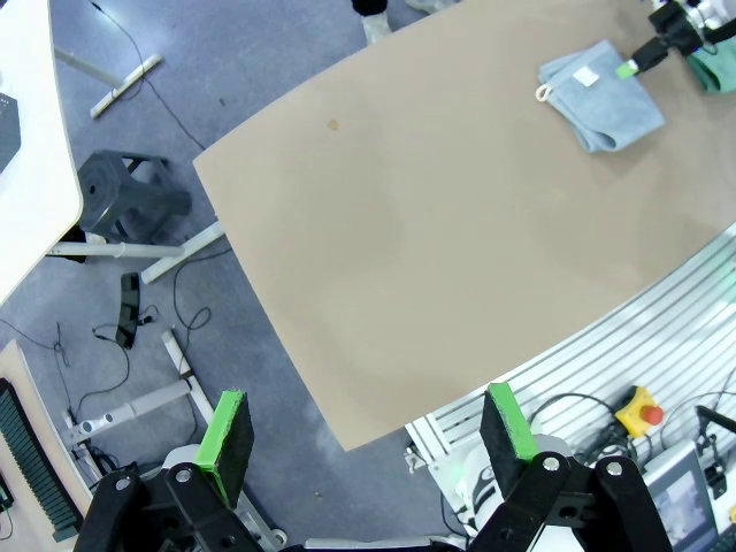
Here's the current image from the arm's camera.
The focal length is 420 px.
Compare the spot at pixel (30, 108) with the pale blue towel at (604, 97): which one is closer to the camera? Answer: the pale blue towel at (604, 97)
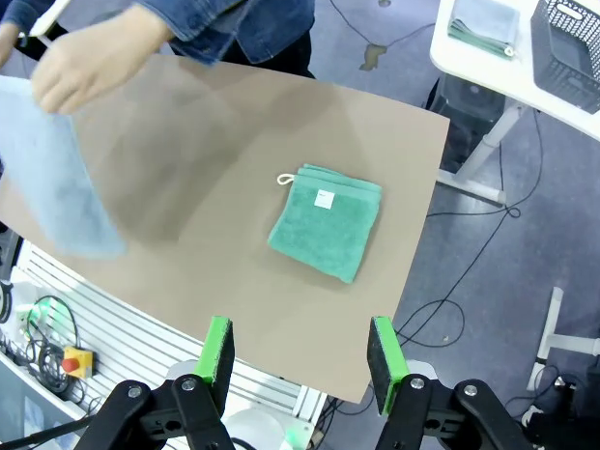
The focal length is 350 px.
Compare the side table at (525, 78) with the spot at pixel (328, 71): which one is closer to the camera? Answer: the side table at (525, 78)
